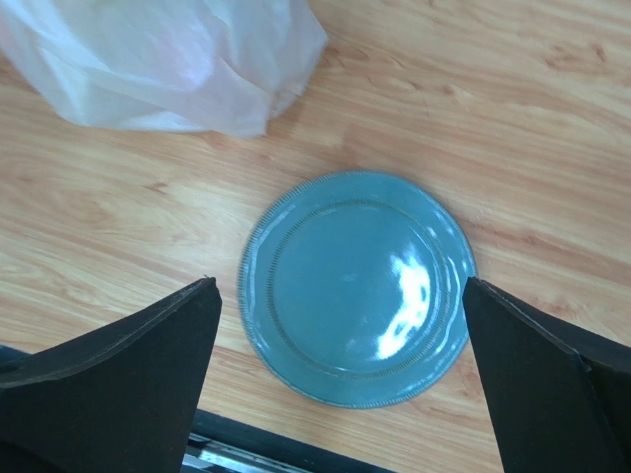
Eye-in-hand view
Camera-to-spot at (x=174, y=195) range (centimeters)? around 42.3 centimetres
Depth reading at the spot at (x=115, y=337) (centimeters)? around 9.4 centimetres
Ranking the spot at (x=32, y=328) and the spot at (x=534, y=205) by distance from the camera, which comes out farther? the spot at (x=32, y=328)
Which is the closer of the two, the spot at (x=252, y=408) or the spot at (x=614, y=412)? the spot at (x=614, y=412)
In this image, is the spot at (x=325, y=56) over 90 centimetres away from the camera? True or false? false
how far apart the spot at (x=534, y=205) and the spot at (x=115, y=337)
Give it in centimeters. around 38.4 centimetres
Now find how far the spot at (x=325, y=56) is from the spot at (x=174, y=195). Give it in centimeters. around 19.7 centimetres
